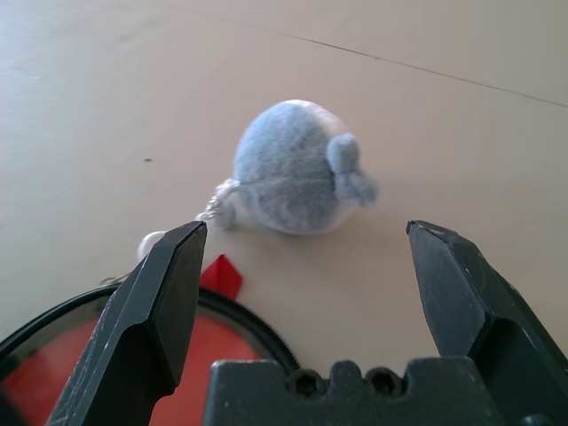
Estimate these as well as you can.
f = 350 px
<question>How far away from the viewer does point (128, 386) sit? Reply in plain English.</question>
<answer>7.2cm, roughly.</answer>
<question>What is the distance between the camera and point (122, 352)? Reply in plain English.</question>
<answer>Its depth is about 7.1cm.</answer>
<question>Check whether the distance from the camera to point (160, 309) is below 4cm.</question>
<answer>no</answer>
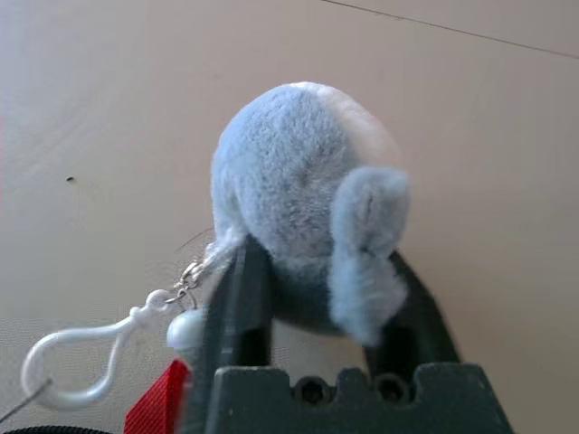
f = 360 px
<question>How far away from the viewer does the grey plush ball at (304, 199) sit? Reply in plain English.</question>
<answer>9.5cm, roughly.</answer>
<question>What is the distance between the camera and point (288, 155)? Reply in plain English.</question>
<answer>Its depth is about 9.6cm.</answer>
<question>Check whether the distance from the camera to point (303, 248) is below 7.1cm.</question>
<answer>no</answer>
